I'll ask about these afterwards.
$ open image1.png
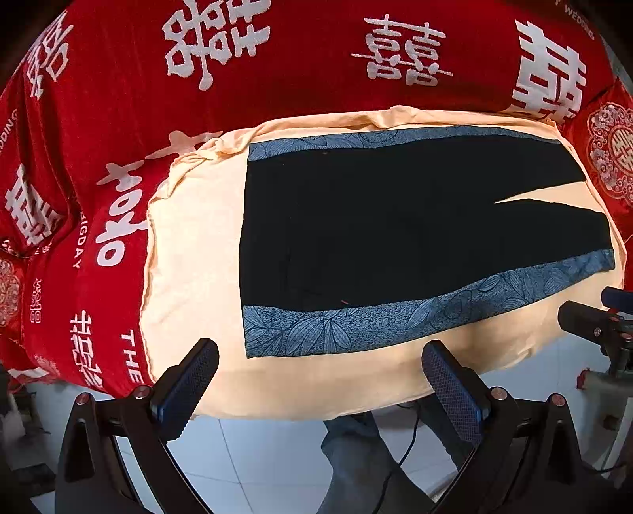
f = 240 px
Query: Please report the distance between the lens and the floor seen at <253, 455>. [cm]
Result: 71.1 cm.
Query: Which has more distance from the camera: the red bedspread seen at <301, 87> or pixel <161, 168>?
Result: Pixel <161, 168>.
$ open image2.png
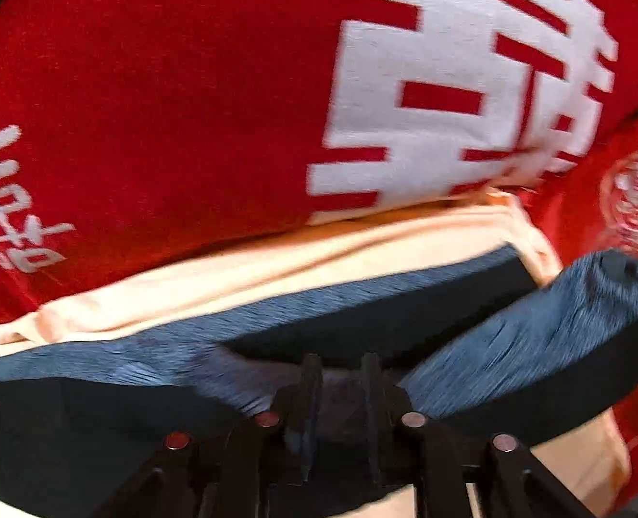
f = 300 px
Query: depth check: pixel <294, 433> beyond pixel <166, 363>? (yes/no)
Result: No.
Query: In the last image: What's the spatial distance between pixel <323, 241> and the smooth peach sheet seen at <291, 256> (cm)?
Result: 3.1 cm.
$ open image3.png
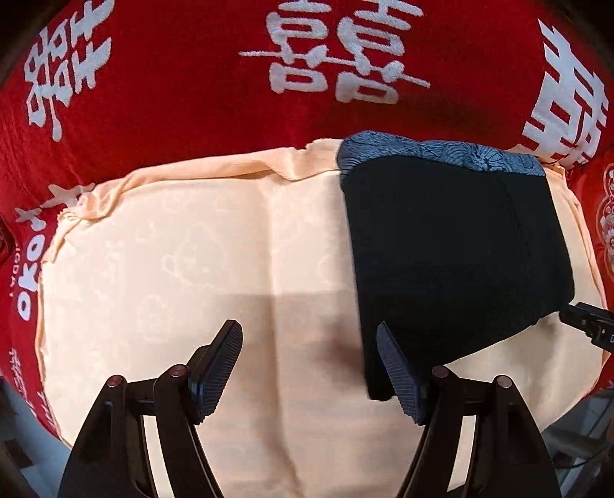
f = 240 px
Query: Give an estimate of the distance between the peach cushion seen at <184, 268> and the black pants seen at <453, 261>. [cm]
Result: 25.1 cm.
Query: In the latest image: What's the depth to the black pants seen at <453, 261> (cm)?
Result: 15.0 cm.
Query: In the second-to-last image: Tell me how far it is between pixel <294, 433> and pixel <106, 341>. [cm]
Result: 23.1 cm.
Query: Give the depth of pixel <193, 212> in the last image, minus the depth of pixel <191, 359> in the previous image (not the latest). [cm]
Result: 3.9 cm.
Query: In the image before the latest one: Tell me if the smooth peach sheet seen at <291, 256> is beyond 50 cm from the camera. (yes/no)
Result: No.
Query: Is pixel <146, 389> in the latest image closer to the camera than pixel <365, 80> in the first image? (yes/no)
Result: Yes.
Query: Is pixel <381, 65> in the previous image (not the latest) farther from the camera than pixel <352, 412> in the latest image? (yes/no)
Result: No.
